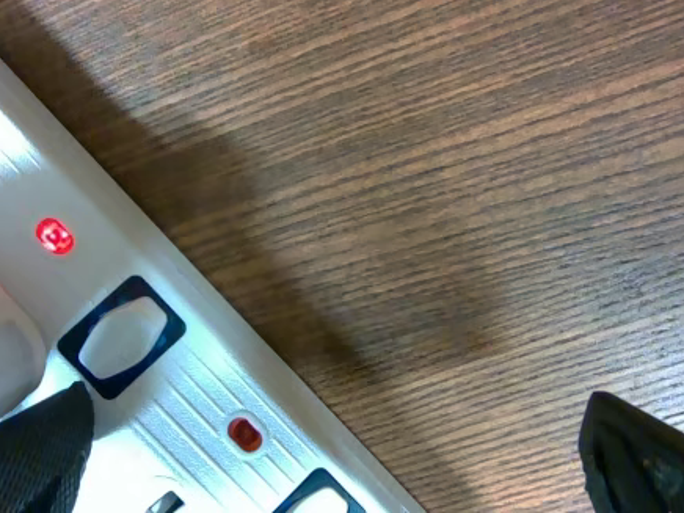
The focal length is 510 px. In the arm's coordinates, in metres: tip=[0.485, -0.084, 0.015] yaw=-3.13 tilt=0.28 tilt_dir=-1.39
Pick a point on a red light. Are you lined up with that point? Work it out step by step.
Red light: at (54, 236)
Going straight down, the gripper lands at: (342, 362)
Error right in the picture ~ -0.055 m
Error up in the picture ~ 0.033 m
Picture right, in the arm's axes = (cos(yaw), sin(yaw)) = (cos(-3.13), sin(-3.13)) = (-1.000, -0.012)
Picture up, in the arm's axes = (-sin(yaw), cos(yaw)) = (0.012, -1.000)
Move = error right * picture right + error up * picture up = -0.055 * (-1.000, -0.012) + 0.033 * (0.012, -1.000) = (0.055, -0.032) m
Goal = tip + move = (0.485, -0.084) + (0.055, -0.032) = (0.540, -0.116) m
Length of the move = sqrt(0.055**2 + (-0.032)**2) = 0.064 m
Lined up (within 0.02 m)? 0.064 >= 0.02, so no
